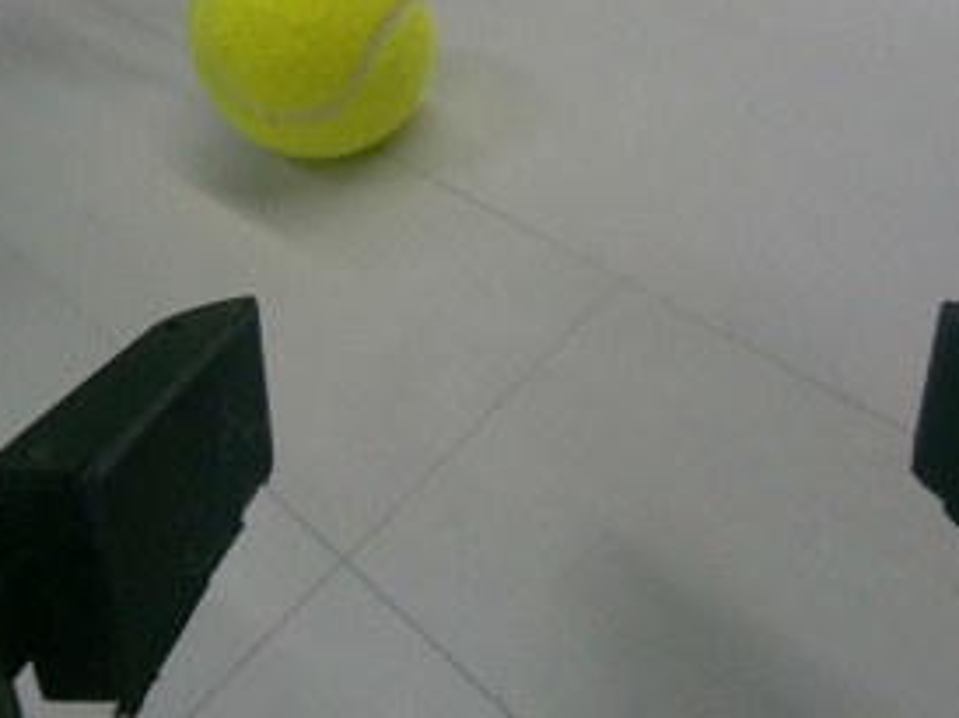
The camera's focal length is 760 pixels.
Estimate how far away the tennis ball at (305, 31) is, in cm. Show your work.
Real size ≈ 6.3 cm
Edge pixels: (187, 31), (428, 31)
Size in pixels = 428 − 187 = 241 px
Depth = focal length × real size / size in pixels = 760 × 6.3 / 241 = 19.9 cm
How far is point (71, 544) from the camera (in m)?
0.061
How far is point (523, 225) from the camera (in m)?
0.209
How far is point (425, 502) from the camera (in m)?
0.157
